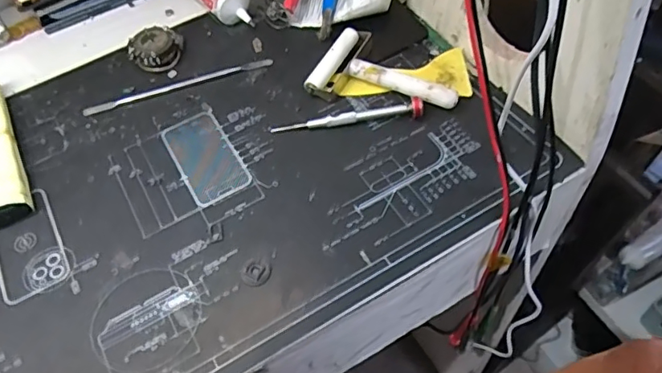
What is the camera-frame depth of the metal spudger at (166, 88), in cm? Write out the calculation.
Opposite edges: (82, 113), (272, 61)
True size across the line of sight ≈ 17.7 cm
Size in pixels = sqrt((272 - 82)^2 + (113 - 61)^2) = 197 px
Focal length ≈ 530 px
Depth = focal length * true size / size in pixels = 530 * 17.7 / 197 = 47.6 cm
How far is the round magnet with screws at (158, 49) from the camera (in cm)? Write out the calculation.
Opposite edges: (126, 47), (183, 47)
True size across the line of sight ≈ 5.3 cm
Size in pixels = 183 - 126 = 57 px
Depth = focal length * true size / size in pixels = 530 * 5.3 / 57 = 49.3 cm
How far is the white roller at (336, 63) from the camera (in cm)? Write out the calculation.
Opposite edges: (357, 30), (314, 94)
True size across the line of sight ≈ 6.7 cm
Size in pixels = sqrt((357 - 314)^2 + (94 - 30)^2) = 77 px
Depth = focal length * true size / size in pixels = 530 * 6.7 / 77 = 46.1 cm
